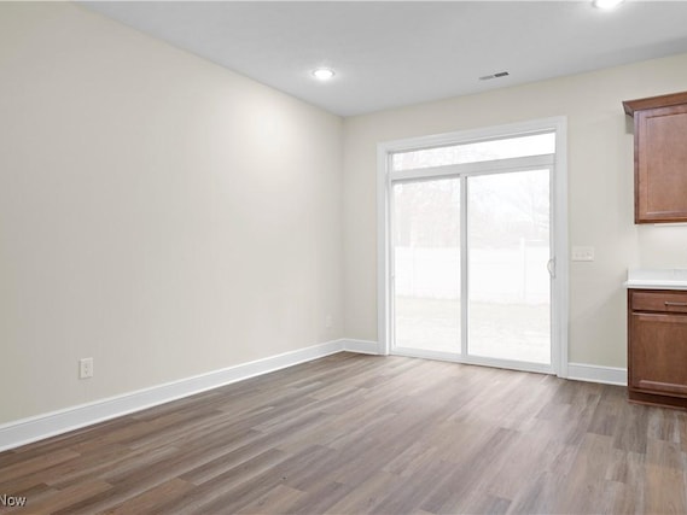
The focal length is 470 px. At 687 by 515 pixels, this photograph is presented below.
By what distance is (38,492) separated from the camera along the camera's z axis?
220 centimetres

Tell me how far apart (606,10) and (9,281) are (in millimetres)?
4064

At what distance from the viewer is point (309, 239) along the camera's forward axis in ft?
16.6

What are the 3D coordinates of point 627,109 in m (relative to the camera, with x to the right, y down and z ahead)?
(2.28, -1.19, 3.78)

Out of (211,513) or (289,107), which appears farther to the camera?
(289,107)

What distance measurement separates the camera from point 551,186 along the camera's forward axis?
14.3 feet

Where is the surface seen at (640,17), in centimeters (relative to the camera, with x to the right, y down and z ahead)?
(201, -163, 318)

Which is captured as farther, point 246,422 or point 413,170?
point 413,170

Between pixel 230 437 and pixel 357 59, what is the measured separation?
3.02 metres

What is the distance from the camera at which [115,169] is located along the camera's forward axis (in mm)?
3262

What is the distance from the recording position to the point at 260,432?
2955mm

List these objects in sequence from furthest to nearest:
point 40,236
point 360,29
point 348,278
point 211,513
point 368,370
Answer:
point 348,278 → point 368,370 → point 360,29 → point 40,236 → point 211,513

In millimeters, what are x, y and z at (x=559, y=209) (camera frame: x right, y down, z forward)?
(1954, -436, 4250)

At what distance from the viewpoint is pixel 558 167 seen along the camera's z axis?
427 centimetres

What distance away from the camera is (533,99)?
4.40 meters

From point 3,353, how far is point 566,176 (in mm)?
4422

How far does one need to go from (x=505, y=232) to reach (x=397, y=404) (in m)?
2.11

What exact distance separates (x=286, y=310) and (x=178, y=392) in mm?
1384

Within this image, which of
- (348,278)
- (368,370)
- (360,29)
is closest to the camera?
(360,29)

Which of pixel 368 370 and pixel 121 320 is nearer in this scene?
pixel 121 320

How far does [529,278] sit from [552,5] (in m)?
2.37

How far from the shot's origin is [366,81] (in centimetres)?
438

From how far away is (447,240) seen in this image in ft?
16.3
